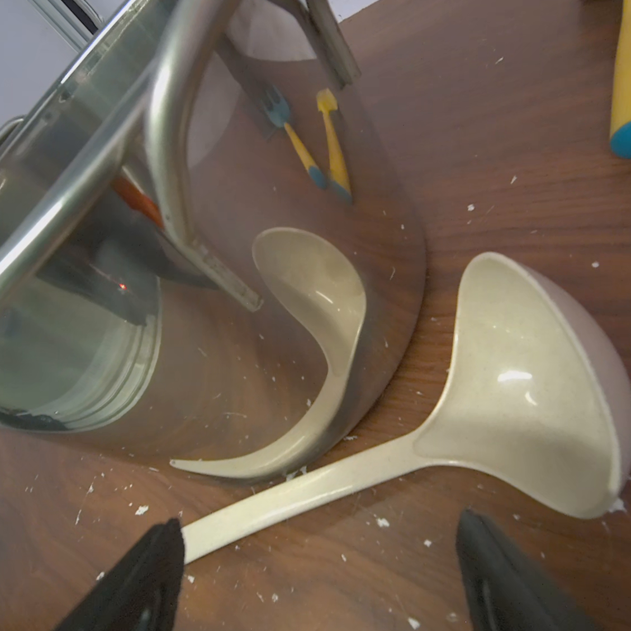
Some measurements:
To grab the spoon at (534,416), do I steer left or right? Answer: Right.
Determine if the end effector, advanced 8 cm along its pointing direction, would still be short of the spoon at (534,416). True or false? Answer: False.
